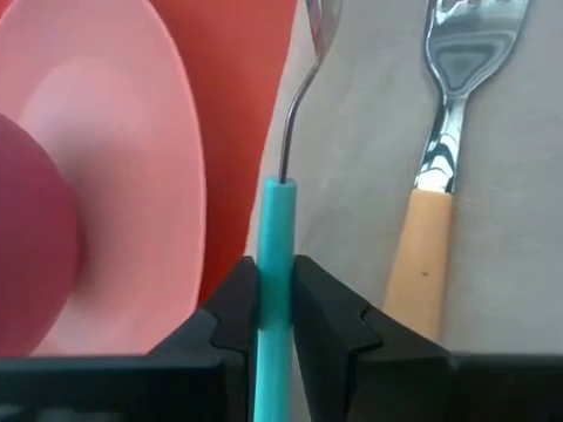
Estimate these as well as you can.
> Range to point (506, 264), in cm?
Around 10 centimetres.
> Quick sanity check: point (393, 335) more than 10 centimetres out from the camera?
No
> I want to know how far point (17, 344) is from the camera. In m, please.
Approximately 0.15 metres.
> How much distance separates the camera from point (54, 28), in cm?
Roughly 20 centimetres from the viewpoint.
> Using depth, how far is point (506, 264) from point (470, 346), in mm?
Around 22 millimetres, point to point.
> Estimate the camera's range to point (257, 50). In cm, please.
Close to 15 centimetres.
